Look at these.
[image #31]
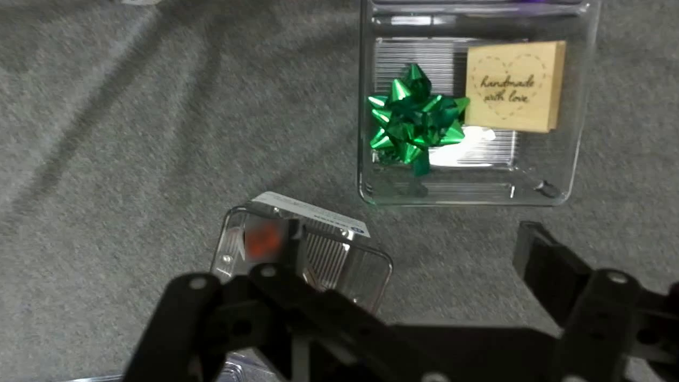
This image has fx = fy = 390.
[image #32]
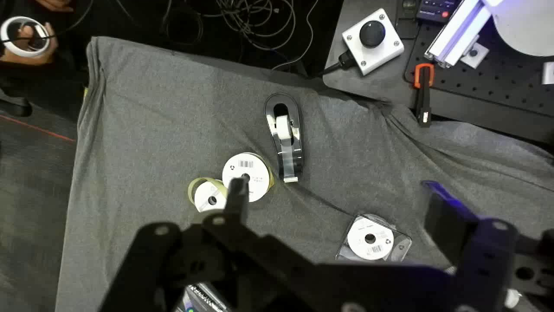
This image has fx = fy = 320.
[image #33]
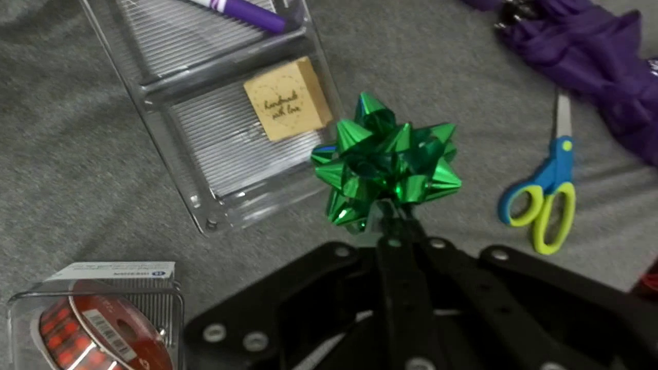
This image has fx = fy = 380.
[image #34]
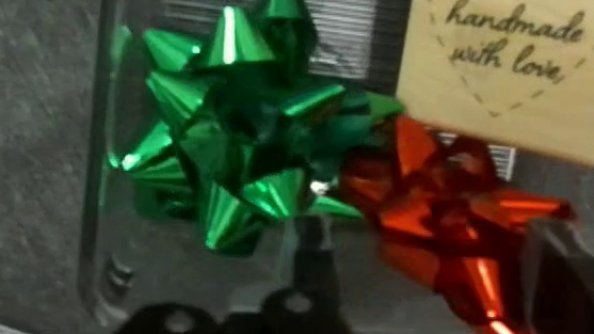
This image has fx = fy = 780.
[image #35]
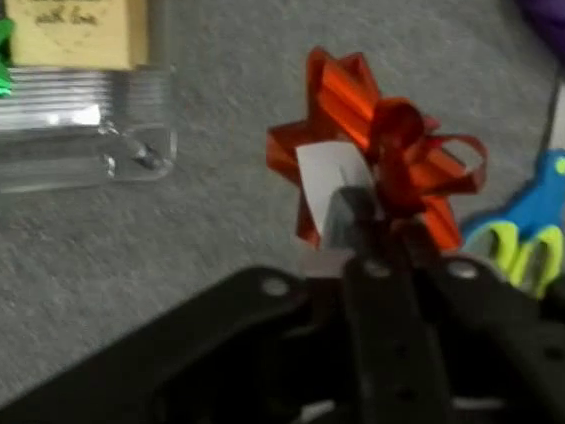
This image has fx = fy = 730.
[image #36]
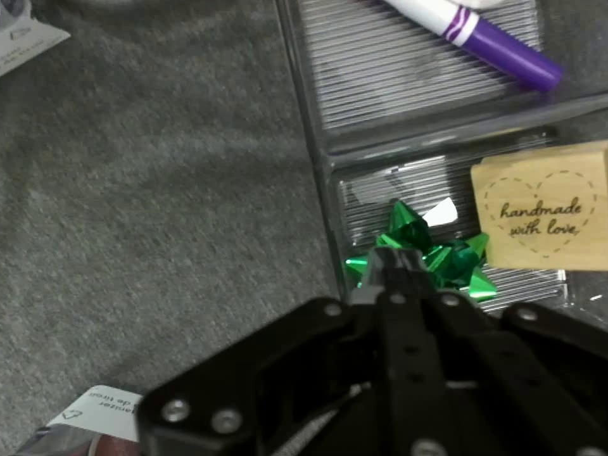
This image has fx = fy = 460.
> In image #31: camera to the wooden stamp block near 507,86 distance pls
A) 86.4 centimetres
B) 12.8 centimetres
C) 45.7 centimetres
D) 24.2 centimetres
D) 24.2 centimetres
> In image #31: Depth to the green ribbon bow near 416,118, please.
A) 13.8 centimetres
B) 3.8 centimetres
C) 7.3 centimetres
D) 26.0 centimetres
D) 26.0 centimetres
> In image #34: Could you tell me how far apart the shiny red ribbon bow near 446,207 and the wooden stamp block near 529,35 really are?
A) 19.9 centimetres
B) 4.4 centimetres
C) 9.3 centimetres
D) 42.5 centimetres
B) 4.4 centimetres
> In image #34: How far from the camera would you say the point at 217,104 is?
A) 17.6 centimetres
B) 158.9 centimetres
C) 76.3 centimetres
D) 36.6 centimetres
A) 17.6 centimetres
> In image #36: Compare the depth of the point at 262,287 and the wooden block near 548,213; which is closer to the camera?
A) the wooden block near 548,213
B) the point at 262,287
A) the wooden block near 548,213
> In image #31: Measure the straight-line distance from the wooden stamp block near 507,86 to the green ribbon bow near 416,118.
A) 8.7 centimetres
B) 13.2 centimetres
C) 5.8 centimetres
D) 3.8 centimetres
C) 5.8 centimetres
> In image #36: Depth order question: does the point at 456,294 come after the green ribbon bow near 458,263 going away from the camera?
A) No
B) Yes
A) No
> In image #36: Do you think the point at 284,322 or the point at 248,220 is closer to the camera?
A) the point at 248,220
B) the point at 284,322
B) the point at 284,322
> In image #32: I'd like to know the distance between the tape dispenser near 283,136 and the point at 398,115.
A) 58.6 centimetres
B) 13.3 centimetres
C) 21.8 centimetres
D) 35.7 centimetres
C) 21.8 centimetres
